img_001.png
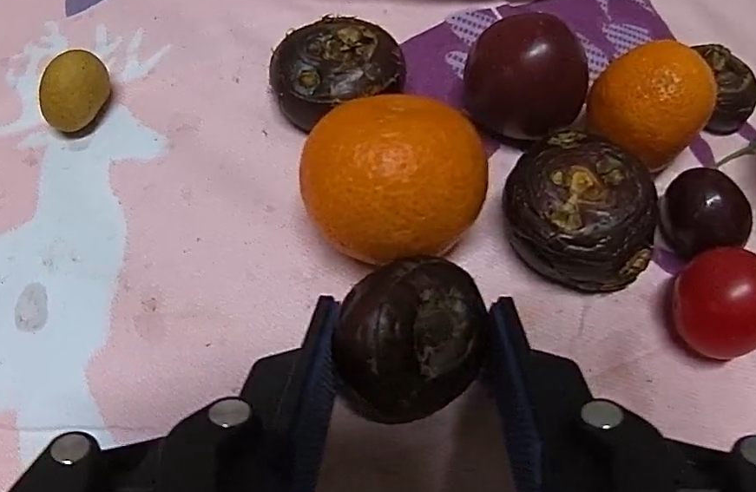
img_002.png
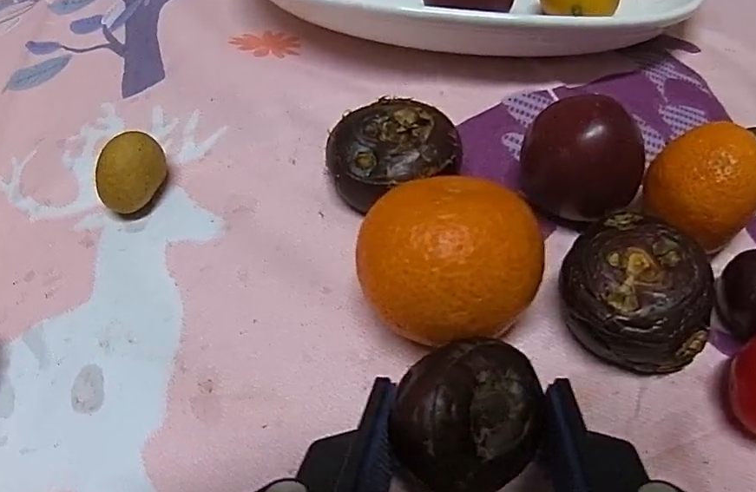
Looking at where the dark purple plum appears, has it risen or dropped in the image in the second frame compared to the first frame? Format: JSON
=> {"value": "dropped"}
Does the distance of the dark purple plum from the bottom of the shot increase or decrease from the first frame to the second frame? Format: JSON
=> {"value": "decrease"}
